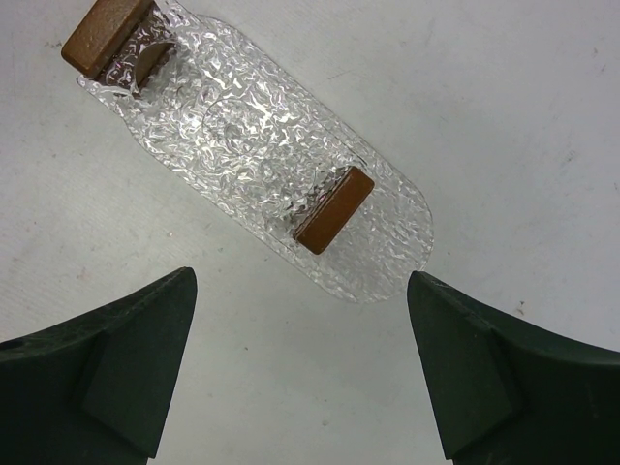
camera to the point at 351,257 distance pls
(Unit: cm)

Somewhere near 33 centimeters.

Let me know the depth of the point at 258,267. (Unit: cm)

It's about 32 centimeters away.

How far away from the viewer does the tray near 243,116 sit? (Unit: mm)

Estimated at 301 millimeters.

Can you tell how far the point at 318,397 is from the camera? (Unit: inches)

Somewhere near 13 inches.

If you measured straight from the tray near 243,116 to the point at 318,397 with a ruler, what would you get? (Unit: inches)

That's roughly 10 inches.

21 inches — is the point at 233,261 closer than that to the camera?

yes

